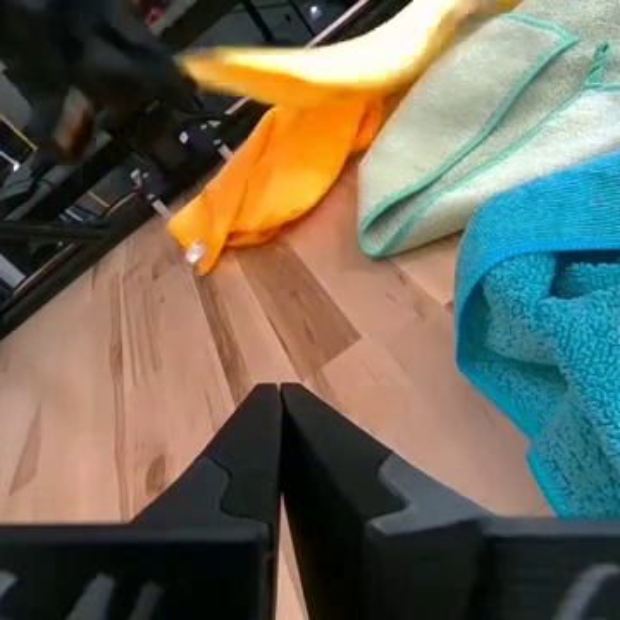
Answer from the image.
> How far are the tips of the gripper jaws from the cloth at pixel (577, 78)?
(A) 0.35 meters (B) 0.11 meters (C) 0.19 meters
(A) 0.35 meters
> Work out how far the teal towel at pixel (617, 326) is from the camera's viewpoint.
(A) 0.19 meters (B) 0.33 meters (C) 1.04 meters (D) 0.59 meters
(A) 0.19 meters
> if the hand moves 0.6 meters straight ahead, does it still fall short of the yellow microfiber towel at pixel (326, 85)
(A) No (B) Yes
(A) No
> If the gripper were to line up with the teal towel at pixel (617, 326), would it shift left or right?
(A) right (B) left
(A) right
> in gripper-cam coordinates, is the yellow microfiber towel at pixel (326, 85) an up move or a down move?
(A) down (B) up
(B) up
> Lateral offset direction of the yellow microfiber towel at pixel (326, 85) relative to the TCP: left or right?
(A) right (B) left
(A) right
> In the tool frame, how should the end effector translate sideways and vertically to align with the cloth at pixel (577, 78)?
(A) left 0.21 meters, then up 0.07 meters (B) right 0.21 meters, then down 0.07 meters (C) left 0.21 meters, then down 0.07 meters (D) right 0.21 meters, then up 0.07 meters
(D) right 0.21 meters, then up 0.07 meters
